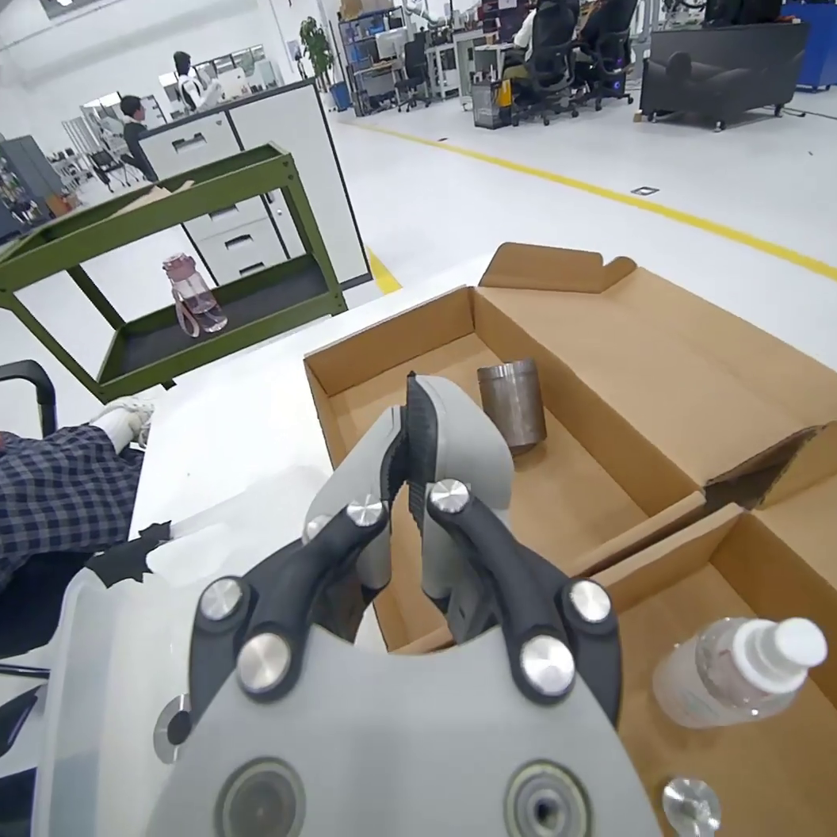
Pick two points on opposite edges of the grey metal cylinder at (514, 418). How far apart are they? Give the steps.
Physical size ≈ 7.9 cm
Endpoints: (505, 363), (520, 453)
Size in the image = √((520 - 505)² + (453 - 363)²) = 91 px
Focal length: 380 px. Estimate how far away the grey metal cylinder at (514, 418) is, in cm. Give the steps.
Distance = focal length × physical size / size in the image = 380 × 7.9 / 91 = 33.0 cm
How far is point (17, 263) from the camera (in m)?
0.693
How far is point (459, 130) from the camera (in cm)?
406.2
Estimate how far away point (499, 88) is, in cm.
373.7
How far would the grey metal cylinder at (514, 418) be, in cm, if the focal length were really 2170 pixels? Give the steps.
Distance = focal length × physical size / size in the image = 2170 × 7.9 / 91 = 188.4 cm
